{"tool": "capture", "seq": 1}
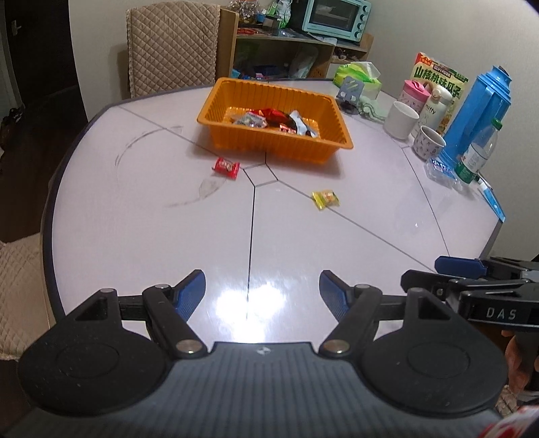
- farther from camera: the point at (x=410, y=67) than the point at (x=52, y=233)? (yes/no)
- yes
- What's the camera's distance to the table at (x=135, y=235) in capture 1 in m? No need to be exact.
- approximately 0.32 m
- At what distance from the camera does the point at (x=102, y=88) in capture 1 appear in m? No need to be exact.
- approximately 1.09 m
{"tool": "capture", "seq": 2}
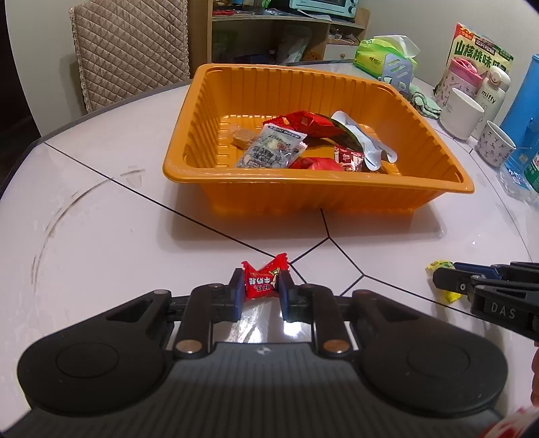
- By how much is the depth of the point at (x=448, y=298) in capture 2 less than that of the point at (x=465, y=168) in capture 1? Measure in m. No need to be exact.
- 0.31 m
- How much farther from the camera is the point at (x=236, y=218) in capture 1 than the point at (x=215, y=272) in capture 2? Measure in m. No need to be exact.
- 0.18 m
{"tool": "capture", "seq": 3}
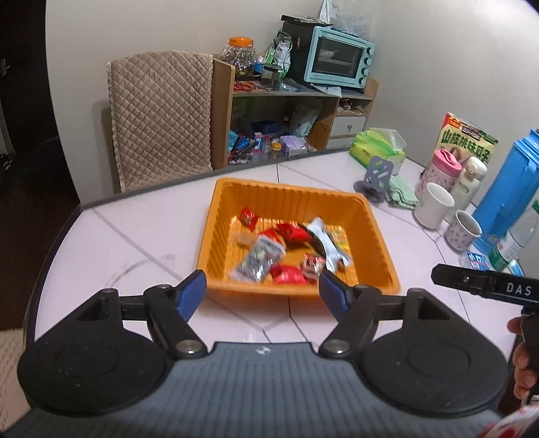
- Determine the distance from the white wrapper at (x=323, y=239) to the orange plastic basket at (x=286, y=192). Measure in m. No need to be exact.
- approximately 0.10 m
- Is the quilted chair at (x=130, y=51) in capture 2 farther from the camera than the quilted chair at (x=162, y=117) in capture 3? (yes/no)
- no
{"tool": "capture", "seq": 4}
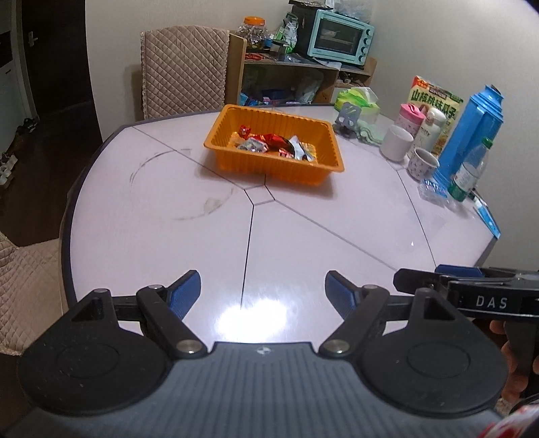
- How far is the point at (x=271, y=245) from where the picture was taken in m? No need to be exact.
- approximately 0.41 m
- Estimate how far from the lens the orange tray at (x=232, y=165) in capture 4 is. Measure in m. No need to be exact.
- approximately 0.51 m
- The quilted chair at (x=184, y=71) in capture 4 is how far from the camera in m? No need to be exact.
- approximately 1.05 m
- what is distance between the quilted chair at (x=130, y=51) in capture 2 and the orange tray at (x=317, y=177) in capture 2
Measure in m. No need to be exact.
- approximately 0.92 m
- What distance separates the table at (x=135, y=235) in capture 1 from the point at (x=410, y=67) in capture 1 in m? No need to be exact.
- approximately 1.52 m
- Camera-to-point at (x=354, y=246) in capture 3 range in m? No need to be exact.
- approximately 0.43 m
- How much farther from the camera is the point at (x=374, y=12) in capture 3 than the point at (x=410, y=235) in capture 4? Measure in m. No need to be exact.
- 0.52 m
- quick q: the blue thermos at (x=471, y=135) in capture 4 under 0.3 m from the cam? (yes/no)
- no
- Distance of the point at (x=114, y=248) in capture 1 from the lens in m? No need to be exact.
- approximately 0.30 m
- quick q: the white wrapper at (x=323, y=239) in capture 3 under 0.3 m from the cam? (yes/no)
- no
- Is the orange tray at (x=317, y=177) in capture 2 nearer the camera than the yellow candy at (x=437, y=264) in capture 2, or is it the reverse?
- the orange tray
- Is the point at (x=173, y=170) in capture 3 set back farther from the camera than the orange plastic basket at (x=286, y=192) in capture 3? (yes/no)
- yes
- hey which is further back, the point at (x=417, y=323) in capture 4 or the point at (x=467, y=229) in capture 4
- the point at (x=467, y=229) in capture 4
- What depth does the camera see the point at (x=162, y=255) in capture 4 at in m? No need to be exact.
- approximately 0.36 m
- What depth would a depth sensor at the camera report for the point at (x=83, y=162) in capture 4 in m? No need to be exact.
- approximately 1.61 m
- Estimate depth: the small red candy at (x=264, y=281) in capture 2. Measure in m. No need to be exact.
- approximately 0.15 m
